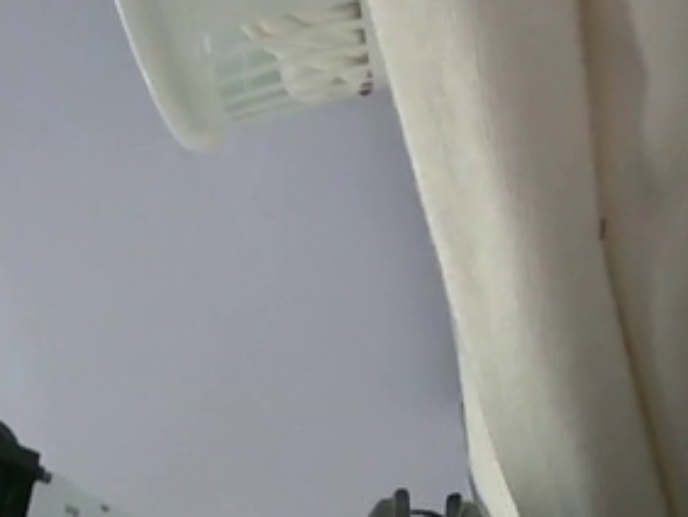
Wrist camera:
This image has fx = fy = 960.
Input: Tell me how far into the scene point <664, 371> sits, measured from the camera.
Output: 3.5 inches
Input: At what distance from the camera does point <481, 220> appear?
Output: 3.5 inches
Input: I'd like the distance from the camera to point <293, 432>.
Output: 36.3 inches
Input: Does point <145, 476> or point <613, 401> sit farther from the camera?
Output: point <145, 476>
